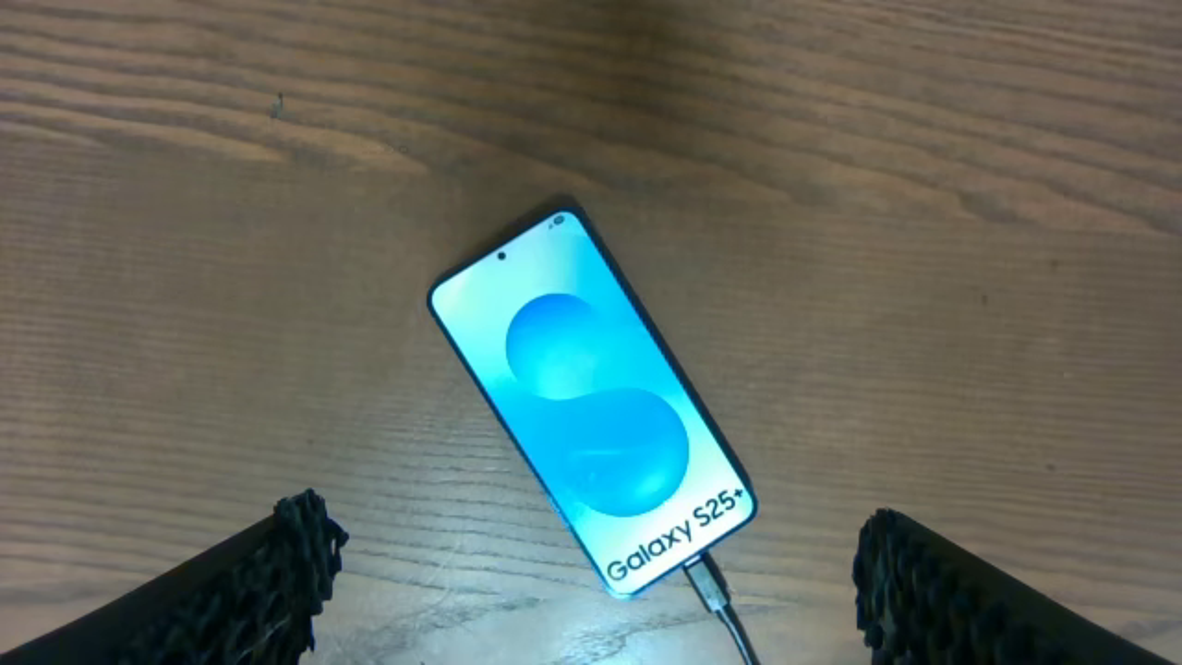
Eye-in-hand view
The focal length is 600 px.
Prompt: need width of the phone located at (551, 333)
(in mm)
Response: 75 mm

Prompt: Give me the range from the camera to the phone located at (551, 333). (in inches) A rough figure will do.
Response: 10 in

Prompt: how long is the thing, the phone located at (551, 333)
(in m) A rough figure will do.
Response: 0.16 m

